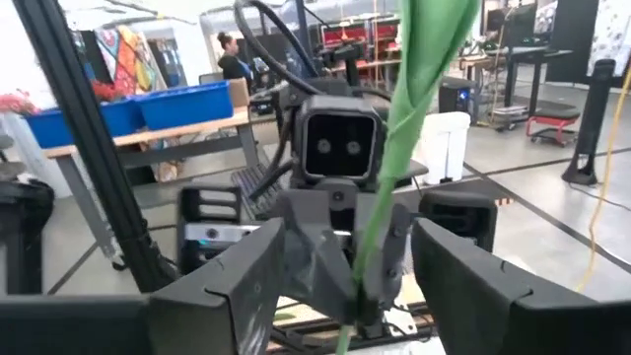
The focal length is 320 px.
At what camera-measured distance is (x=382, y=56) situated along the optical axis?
17.226ft

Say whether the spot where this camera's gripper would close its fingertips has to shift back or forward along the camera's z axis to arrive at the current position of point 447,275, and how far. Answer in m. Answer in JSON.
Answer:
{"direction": "back", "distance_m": 0.028}

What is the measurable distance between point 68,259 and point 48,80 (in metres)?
2.809

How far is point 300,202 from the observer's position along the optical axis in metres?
0.173

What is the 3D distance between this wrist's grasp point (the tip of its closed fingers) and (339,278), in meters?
0.033

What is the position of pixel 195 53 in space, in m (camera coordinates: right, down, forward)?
(-1.672, -1.707, 4.277)

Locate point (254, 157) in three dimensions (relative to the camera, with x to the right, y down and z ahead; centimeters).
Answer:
(-47.2, -16.8, 233.0)

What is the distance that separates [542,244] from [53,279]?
11.233 feet

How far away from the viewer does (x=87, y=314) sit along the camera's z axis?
3.4 cm

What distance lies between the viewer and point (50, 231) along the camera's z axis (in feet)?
9.810

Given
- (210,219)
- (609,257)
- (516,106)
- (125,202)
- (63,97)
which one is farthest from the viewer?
(516,106)

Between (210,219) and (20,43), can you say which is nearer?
(210,219)

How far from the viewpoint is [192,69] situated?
4327 millimetres

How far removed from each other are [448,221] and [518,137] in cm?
435.3

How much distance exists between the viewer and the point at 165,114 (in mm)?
1948

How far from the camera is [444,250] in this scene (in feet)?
0.268

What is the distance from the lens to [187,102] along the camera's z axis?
6.435ft

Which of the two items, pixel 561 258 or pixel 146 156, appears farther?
pixel 146 156

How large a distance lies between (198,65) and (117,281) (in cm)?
313.2

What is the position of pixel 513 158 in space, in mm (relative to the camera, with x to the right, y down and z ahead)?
(2036, -232, 3331)

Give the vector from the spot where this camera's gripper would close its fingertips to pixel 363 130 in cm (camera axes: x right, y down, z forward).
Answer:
(1.7, -4.9, 8.9)

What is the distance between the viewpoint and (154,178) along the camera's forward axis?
298.9 cm

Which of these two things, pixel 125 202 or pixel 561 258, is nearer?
pixel 125 202

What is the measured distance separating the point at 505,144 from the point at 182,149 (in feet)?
11.415

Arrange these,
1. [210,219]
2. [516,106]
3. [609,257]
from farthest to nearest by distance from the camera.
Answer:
[516,106] → [609,257] → [210,219]

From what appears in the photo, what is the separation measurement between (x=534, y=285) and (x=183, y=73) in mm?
4908

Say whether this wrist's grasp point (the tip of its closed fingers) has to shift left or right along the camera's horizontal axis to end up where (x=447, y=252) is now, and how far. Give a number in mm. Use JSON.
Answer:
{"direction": "right", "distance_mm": 22}
